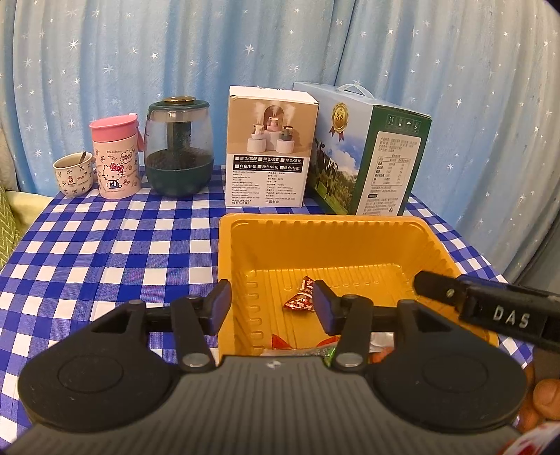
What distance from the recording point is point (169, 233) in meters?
0.354

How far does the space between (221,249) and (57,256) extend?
25.6 centimetres

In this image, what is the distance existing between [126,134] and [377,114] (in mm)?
391

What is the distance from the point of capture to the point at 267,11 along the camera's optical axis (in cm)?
51.1

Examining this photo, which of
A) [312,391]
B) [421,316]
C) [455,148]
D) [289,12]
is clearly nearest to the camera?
[312,391]

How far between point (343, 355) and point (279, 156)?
36.2 cm

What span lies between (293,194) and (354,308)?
1.171 feet

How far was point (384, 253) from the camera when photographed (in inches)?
13.05

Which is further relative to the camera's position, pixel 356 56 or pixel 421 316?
pixel 356 56

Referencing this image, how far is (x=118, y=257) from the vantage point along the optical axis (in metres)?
0.296

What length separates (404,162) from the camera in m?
0.360

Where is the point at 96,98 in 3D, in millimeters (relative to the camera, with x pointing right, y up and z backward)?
(-536, 374, -593)

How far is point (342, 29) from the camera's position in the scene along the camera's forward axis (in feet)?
1.649

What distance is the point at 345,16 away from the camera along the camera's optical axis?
48.0cm

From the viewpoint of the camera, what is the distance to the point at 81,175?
0.383 m

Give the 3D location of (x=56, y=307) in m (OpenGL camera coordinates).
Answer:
(-0.251, -0.100, -0.212)

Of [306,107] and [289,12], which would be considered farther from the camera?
[289,12]

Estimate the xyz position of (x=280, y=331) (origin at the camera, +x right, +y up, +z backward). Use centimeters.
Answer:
(0.7, -11.1, -24.7)

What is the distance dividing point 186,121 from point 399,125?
12.82 inches

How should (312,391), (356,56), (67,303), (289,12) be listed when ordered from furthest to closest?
(356,56) > (289,12) > (67,303) > (312,391)

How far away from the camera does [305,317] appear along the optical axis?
264 millimetres

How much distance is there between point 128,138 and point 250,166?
21.9cm

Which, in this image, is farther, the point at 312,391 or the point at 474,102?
the point at 474,102
